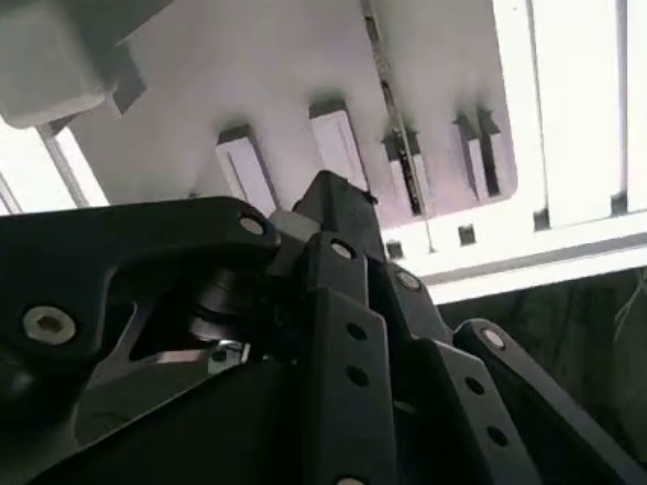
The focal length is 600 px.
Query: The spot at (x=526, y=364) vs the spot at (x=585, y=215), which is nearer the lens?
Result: spot at (x=526, y=364)
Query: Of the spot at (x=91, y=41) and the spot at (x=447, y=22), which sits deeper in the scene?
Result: spot at (x=447, y=22)
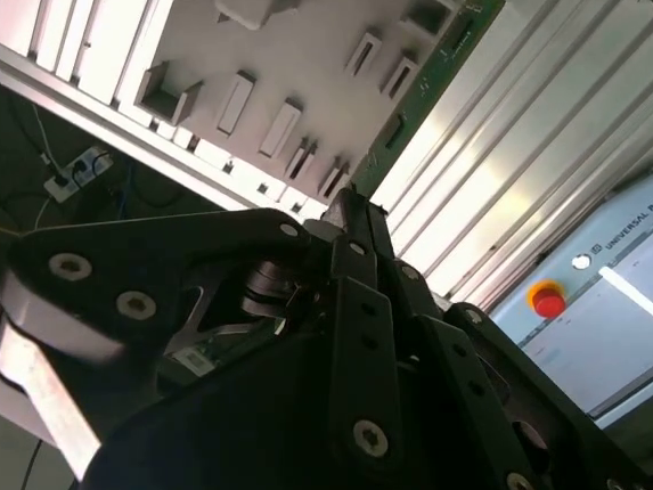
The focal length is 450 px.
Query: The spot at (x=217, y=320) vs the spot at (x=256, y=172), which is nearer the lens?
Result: spot at (x=217, y=320)
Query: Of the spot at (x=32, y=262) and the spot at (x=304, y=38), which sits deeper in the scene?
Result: spot at (x=304, y=38)
